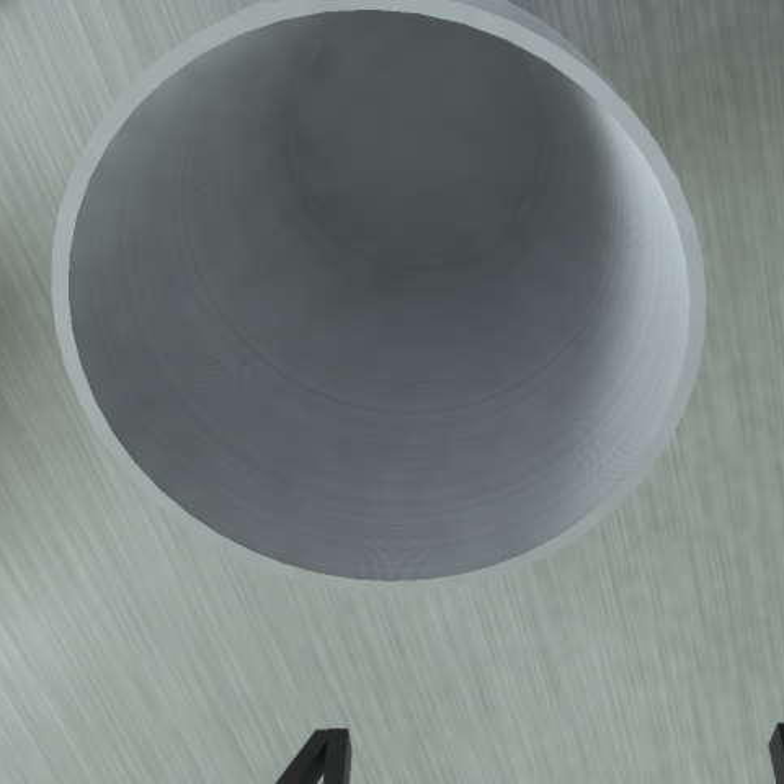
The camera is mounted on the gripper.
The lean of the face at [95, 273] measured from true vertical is 1°.
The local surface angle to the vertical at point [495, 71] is 90°.
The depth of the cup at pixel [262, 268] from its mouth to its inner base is 11.3cm.
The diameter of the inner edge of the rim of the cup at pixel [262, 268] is 8.5cm.
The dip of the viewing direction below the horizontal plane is 62°.
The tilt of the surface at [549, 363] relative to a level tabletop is 84°.
